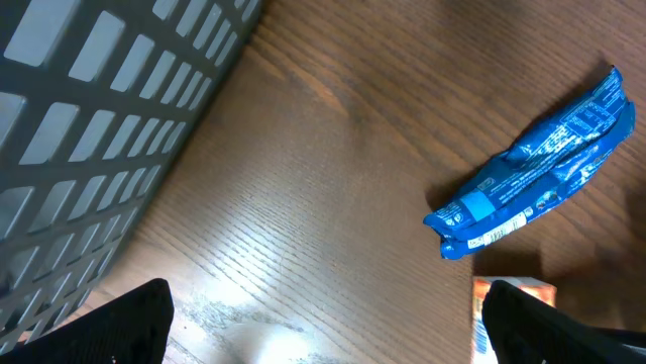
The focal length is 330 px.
What's nearer the camera in this picture, the spot at (206,81) or the spot at (354,121)?
The spot at (206,81) sits closer.
How distant is the spot at (206,81) from the spot at (451,49)?
I get 0.199 meters.
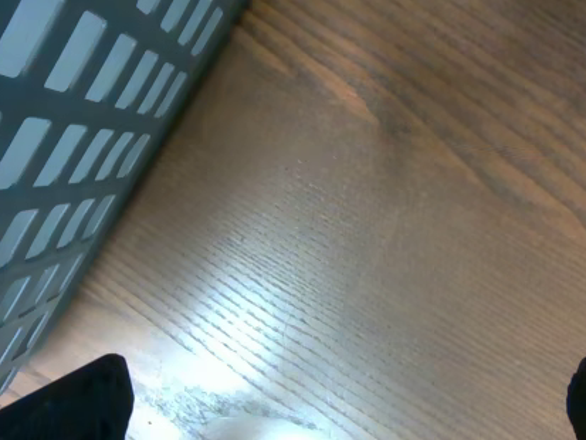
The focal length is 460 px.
What's nearer the camera in this picture, the spot at (119,416) or the spot at (278,199)?
The spot at (119,416) sits closer.
How distant is the spot at (212,219) from the spot at (278,199)?
I get 0.044 meters.
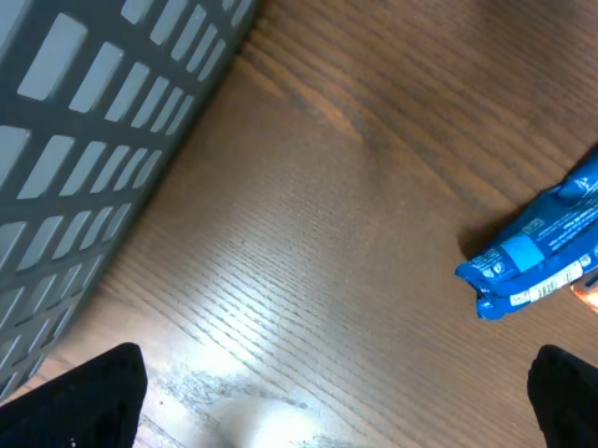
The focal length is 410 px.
What's nearer the camera in this picture, the spot at (25,91) or the spot at (172,205)?
The spot at (25,91) sits closer.
How distant is the spot at (563,334) from the spot at (336,157)?
I get 0.203 meters.
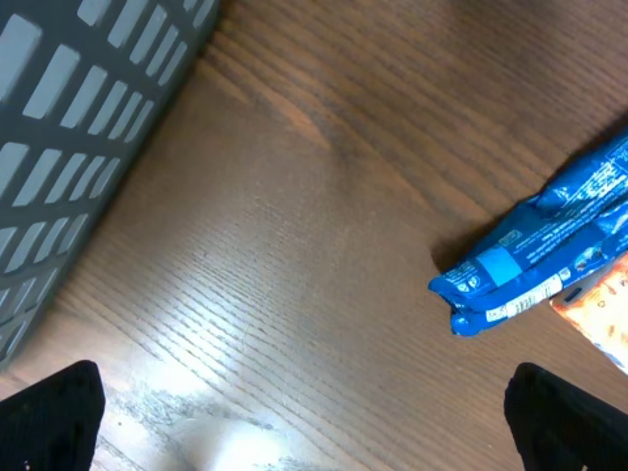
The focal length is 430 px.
What's nearer the camera in this picture, the spot at (352,257) or the spot at (131,35)?
The spot at (131,35) sits closer.
How distant is the spot at (489,296) from the spot at (352,257)?
I get 0.087 meters.
